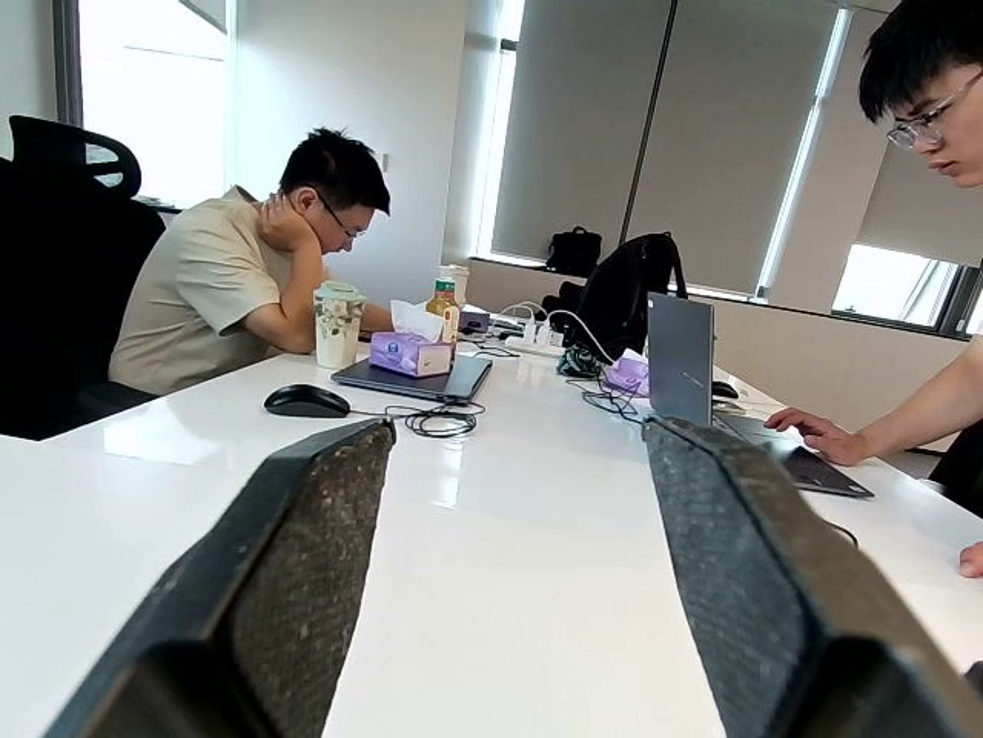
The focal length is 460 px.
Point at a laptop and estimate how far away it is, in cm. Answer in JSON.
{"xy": [455, 388], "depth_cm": 81.1}
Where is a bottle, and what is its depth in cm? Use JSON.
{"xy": [449, 334], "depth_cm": 92.6}
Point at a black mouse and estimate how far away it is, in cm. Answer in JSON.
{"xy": [298, 400], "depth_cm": 62.9}
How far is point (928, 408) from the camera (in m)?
0.768
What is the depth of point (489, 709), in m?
0.271
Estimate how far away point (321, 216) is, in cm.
101.1
